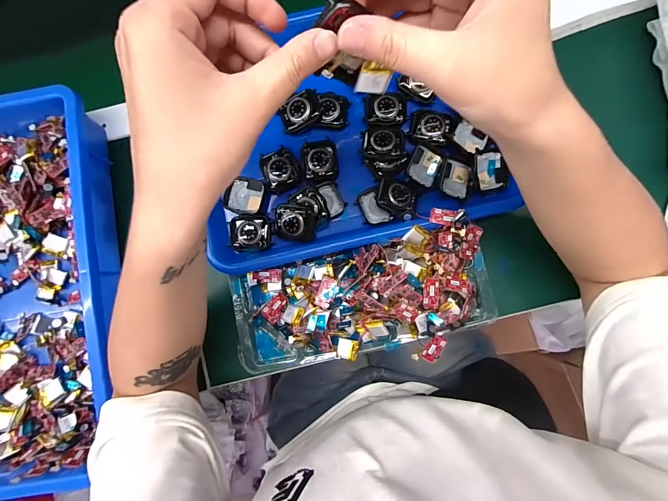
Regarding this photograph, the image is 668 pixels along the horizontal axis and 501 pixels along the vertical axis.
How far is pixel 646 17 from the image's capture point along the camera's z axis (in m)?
0.339

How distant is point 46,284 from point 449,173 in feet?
1.458

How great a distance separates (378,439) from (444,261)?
6.71 inches

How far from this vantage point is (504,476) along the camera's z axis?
21.9cm

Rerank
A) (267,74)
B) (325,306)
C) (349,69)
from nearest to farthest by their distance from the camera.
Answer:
(267,74), (349,69), (325,306)

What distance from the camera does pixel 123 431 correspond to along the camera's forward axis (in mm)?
238

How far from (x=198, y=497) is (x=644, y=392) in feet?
0.985

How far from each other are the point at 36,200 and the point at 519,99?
17.71 inches

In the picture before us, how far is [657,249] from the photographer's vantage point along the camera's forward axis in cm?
24.4

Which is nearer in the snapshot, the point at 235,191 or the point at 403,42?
the point at 403,42

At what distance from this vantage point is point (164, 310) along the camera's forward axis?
0.215 metres

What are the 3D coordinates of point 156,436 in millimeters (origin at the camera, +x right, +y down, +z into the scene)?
(-126, 132, 230)

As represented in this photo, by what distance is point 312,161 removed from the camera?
32.8 centimetres

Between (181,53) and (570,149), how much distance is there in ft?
0.664

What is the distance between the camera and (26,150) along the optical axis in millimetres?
328

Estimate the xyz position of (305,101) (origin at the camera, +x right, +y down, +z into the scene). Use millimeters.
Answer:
(-29, -149, 323)

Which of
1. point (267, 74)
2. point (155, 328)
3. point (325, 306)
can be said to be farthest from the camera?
point (325, 306)

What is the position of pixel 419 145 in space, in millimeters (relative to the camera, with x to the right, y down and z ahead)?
(87, -107, 327)

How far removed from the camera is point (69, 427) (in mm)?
329

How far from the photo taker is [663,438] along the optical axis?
0.616 ft

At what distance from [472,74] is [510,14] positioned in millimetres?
25

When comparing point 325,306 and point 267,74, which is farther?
point 325,306

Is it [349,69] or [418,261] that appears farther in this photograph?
[418,261]
